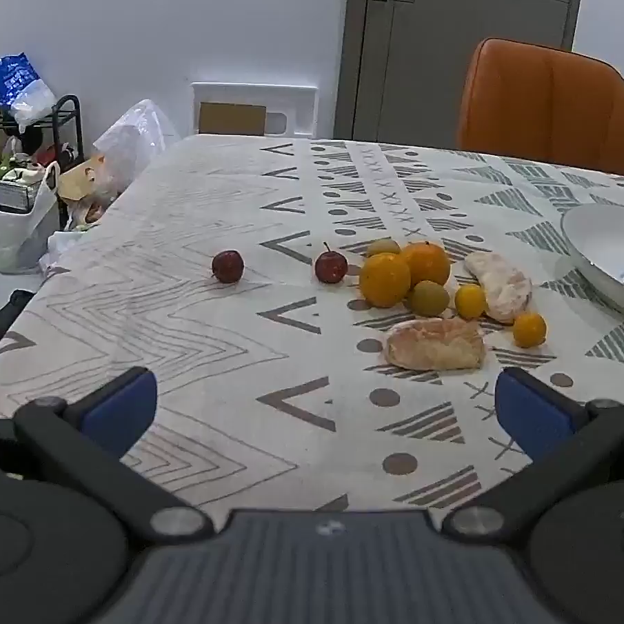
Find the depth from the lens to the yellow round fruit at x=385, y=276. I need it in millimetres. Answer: Around 362 millimetres
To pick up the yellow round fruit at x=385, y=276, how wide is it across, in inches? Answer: Around 1.4 inches
